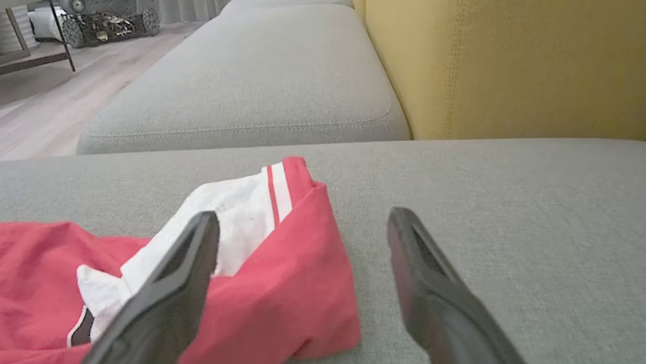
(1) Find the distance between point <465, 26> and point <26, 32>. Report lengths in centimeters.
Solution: 357.6 centimeters
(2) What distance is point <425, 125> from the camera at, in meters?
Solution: 0.654 meters
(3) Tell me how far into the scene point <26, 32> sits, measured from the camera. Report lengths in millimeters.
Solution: 3005 millimeters
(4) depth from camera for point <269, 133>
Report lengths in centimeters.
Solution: 64.5 centimeters
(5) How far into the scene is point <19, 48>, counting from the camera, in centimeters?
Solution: 292.5 centimeters
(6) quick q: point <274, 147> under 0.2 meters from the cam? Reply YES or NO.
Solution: NO
